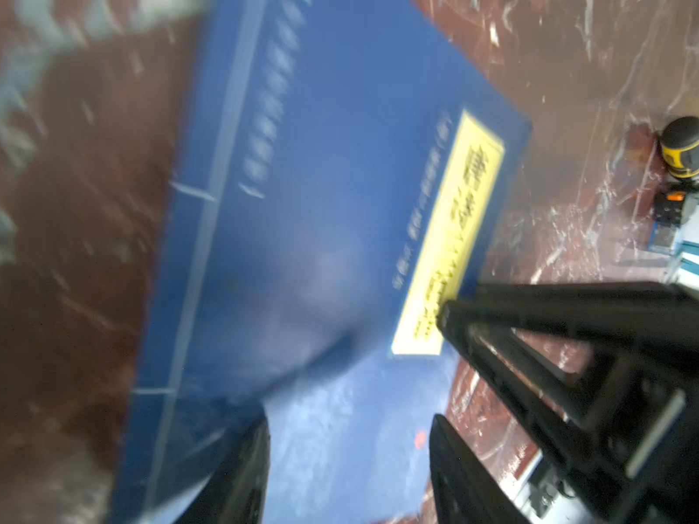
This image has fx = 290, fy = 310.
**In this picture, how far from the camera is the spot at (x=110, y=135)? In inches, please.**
2.6

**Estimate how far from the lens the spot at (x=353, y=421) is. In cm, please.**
12.2

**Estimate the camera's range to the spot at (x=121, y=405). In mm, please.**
81

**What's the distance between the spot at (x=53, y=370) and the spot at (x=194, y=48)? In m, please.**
0.081

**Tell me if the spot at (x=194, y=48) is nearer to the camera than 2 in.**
no

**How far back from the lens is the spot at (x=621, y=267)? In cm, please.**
29.7

